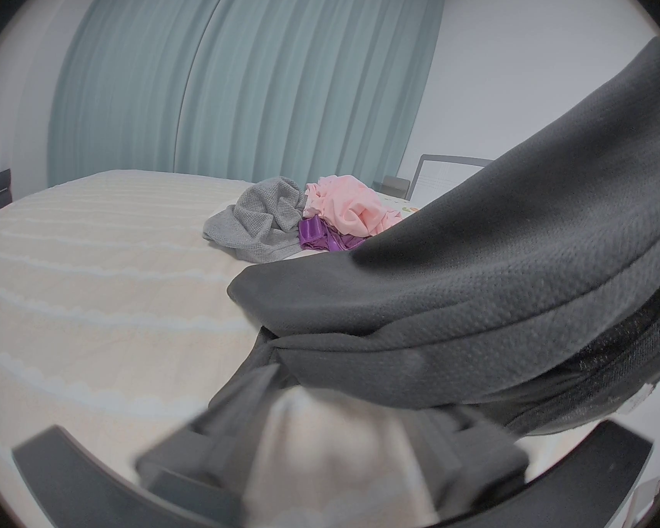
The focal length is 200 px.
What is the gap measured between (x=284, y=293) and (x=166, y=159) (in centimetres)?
163.2

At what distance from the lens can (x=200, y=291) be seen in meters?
0.188

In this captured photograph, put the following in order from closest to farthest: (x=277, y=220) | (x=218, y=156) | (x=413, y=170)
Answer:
(x=277, y=220) < (x=218, y=156) < (x=413, y=170)

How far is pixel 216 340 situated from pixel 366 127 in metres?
1.668

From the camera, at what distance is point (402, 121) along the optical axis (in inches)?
53.05

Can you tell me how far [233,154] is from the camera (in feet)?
3.945

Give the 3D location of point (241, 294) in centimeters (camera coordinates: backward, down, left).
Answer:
(-17.7, 2.8, 8.3)

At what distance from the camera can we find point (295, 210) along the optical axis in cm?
32.8

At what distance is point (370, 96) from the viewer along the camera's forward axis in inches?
47.60

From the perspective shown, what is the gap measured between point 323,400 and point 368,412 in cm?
3.4

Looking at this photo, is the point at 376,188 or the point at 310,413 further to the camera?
the point at 376,188

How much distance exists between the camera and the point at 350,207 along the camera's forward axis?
1.084ft

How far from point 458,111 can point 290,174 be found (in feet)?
3.951

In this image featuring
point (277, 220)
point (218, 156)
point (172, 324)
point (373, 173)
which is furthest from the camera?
point (373, 173)

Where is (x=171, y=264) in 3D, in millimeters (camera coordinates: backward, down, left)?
(-211, 0, 199)

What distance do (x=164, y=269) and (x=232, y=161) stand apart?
1340 millimetres

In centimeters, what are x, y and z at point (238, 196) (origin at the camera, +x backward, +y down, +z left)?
(-63.5, -23.5, 31.6)

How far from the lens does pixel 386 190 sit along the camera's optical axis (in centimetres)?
145.9

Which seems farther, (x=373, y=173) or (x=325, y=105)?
(x=373, y=173)

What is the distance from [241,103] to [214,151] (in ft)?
1.232

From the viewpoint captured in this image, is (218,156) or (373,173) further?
(373,173)

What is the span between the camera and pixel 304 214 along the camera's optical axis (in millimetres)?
357

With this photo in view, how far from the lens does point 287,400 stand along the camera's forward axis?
0.383 feet
